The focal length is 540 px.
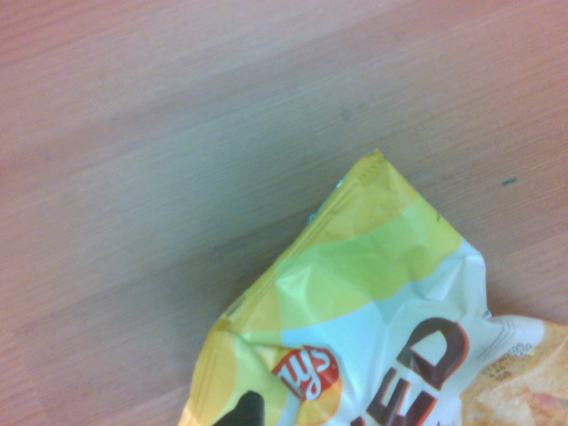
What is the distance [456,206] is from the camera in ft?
0.59

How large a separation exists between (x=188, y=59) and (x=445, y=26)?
8.7 centimetres

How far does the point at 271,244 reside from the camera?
177 millimetres

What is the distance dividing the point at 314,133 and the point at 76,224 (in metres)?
0.08

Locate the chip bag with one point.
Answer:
[373, 303]

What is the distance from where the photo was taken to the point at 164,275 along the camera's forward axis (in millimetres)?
175

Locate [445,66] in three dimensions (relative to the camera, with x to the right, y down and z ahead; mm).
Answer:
(54, -48, 183)

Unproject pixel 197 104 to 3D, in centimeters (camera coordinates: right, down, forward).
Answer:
(-2.9, -3.4, 17.7)

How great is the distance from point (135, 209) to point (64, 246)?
0.082 ft

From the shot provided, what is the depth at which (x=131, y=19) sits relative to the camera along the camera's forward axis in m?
0.18

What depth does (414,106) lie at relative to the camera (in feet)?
0.60

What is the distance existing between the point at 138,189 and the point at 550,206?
0.452 ft

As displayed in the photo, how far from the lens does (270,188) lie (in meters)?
0.18

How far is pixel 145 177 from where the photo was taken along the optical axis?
0.576 ft

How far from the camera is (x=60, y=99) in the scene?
0.17m
